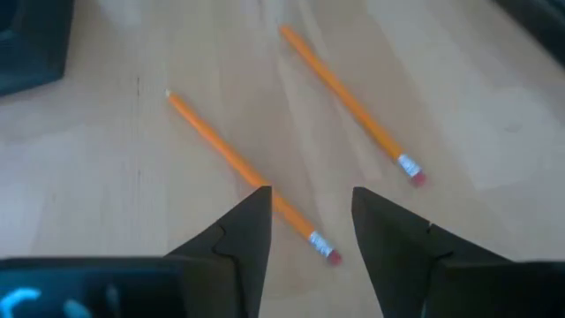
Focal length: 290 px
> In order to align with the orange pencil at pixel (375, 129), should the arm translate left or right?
Right
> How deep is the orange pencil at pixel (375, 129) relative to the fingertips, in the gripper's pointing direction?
About 10.1 centimetres
